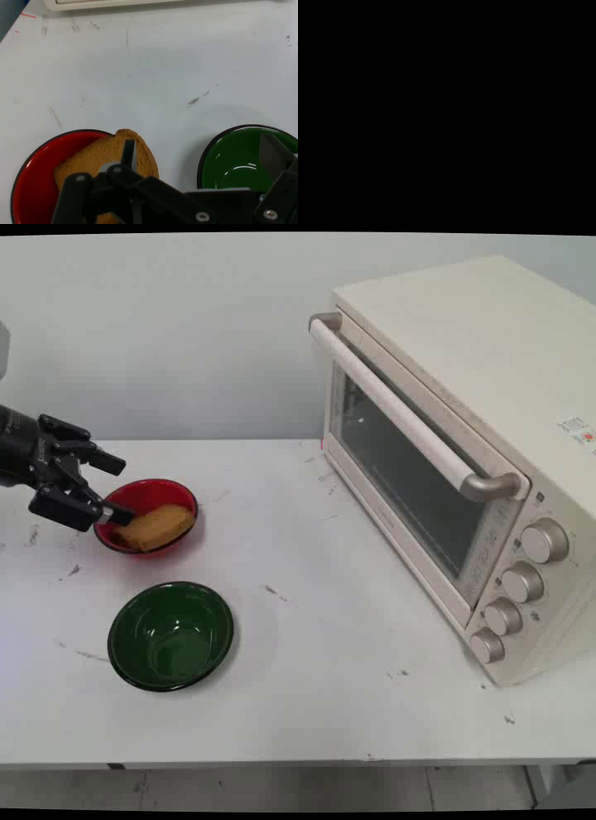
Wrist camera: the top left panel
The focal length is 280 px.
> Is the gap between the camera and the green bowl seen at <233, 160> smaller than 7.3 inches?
nope
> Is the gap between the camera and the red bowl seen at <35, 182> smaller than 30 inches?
yep
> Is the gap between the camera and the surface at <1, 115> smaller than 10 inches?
nope
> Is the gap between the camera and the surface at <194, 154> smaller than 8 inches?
nope
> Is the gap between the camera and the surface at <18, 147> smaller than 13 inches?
nope
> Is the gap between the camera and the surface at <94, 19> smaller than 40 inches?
yep
